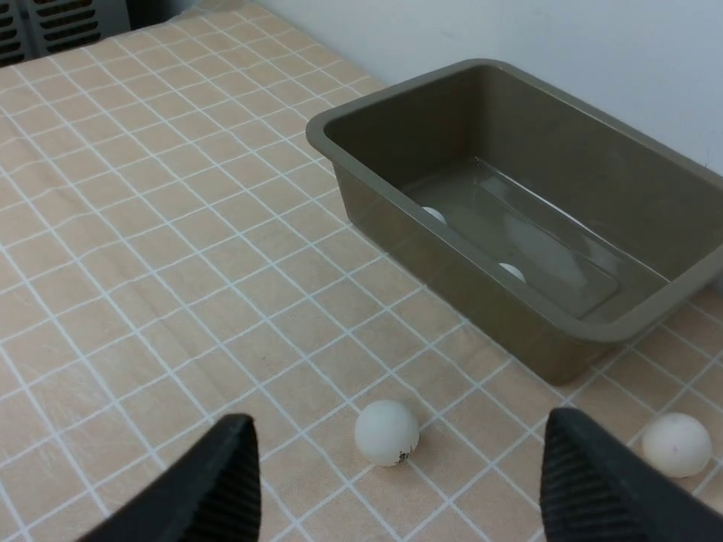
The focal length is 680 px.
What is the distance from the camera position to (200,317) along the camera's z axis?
509 mm

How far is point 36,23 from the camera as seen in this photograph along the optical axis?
0.970 meters

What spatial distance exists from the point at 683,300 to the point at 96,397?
0.381 meters

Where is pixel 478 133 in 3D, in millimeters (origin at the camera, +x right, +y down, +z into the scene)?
(114, -134, 664)

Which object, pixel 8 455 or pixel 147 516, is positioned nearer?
pixel 147 516

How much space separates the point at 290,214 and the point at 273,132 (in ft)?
0.433

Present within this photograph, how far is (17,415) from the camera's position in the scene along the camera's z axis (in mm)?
442

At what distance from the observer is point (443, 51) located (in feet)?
2.301

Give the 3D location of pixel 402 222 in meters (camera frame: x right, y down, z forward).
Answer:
(0.030, -0.036, 0.503)

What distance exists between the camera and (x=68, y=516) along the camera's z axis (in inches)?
15.52

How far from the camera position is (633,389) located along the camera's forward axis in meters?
0.478

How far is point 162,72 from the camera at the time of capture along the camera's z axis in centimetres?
76.8

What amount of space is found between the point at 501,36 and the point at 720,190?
24.6 centimetres

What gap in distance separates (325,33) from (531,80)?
1.075ft

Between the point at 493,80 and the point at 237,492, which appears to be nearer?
the point at 237,492

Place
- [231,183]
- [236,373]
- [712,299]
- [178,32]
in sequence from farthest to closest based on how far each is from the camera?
[178,32], [231,183], [712,299], [236,373]

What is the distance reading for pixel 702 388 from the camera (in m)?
0.482

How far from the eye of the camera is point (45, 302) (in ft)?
1.684

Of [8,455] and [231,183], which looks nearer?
[8,455]

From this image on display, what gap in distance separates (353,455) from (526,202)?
31.3 cm

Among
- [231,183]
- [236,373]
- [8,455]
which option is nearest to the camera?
[8,455]

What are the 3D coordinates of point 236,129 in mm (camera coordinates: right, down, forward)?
(-126, -142, 694)

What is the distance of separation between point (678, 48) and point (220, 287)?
1.276 ft
